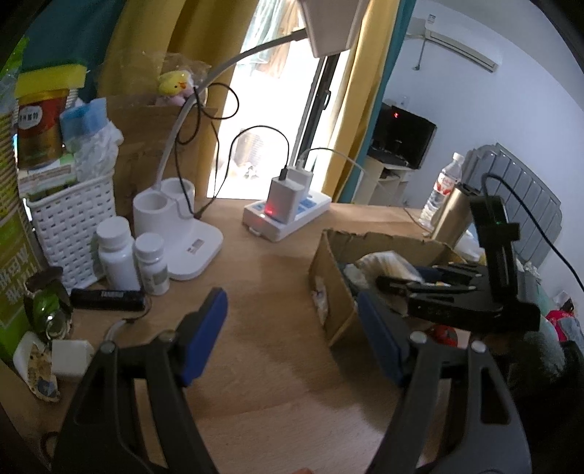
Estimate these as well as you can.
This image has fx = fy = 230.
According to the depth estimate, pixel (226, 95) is 0.358 m from the camera.
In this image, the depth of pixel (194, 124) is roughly 0.257 m.
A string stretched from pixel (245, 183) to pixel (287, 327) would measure 1.805 m.
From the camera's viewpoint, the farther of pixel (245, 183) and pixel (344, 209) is pixel (245, 183).
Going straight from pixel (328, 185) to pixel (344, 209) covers 0.622 m.
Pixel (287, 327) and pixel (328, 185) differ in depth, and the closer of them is pixel (287, 327).
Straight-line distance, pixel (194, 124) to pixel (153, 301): 0.229 m.
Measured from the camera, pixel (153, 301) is 0.191 m away.
